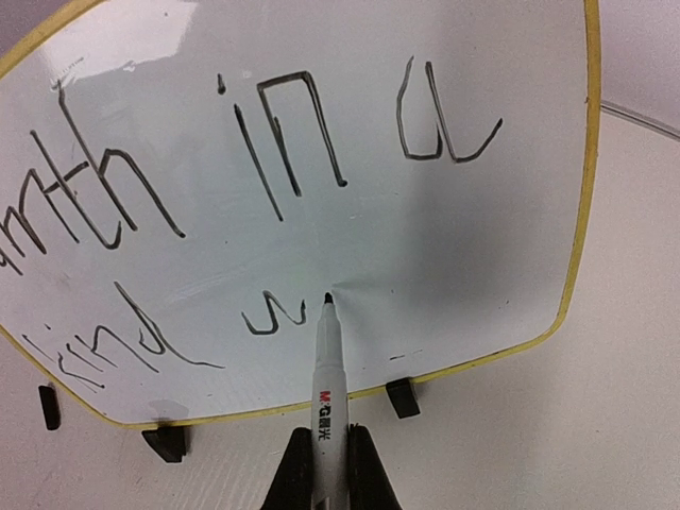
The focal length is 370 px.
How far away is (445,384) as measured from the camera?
208 mm

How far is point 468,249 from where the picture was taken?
0.136 meters

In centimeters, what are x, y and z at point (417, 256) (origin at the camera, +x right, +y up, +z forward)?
(3.2, 0.0, 13.6)

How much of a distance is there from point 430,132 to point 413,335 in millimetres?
97

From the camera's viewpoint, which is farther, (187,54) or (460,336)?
(460,336)

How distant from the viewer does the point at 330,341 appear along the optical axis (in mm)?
115

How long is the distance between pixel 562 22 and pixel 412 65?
53 millimetres

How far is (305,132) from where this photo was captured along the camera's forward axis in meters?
0.103

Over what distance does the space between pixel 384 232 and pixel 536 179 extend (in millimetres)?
60

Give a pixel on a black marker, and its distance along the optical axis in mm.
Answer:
[327,372], 104 mm

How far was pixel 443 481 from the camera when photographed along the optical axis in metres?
0.181

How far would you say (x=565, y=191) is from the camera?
0.122 meters

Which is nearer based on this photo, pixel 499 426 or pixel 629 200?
pixel 499 426

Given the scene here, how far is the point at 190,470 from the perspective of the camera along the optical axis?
20.7 centimetres

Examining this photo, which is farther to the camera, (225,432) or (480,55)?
(225,432)

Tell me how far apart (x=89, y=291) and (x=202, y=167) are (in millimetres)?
81

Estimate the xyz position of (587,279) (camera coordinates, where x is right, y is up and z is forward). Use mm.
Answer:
(180, -16, 217)

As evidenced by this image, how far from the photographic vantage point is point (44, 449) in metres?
0.225
